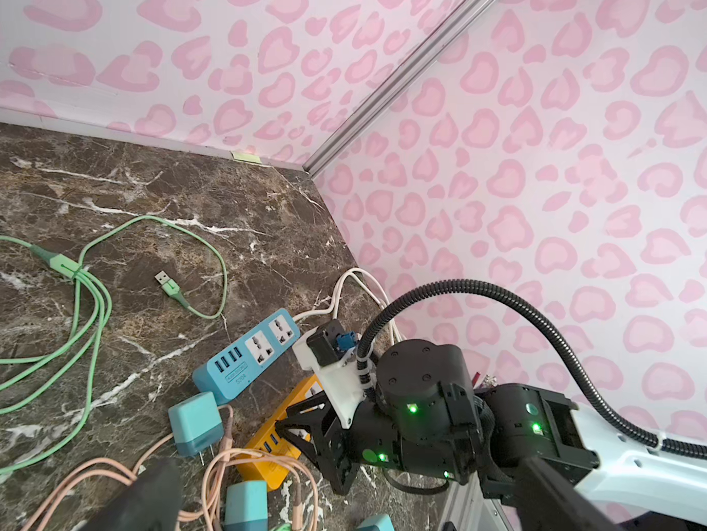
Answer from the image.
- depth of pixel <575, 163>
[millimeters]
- 644 mm
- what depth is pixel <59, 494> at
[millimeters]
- 254 mm
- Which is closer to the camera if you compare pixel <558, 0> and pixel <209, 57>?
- pixel <209, 57>
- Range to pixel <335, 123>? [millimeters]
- 803 mm
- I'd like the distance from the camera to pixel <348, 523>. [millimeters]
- 447 mm
